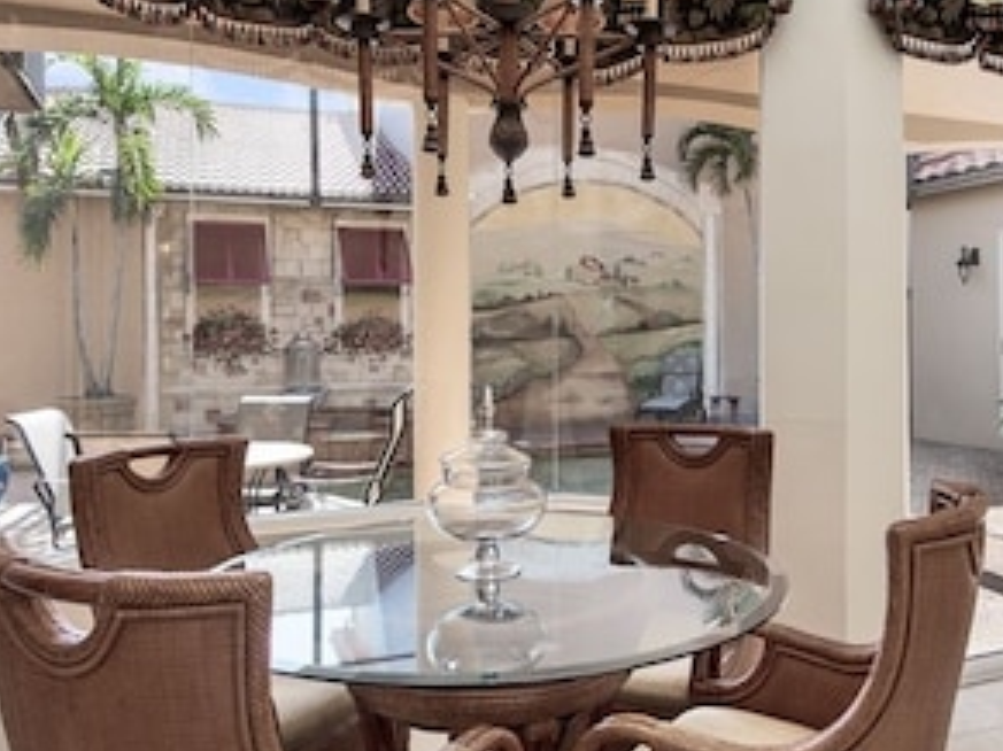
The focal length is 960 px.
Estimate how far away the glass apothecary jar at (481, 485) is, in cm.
202.9
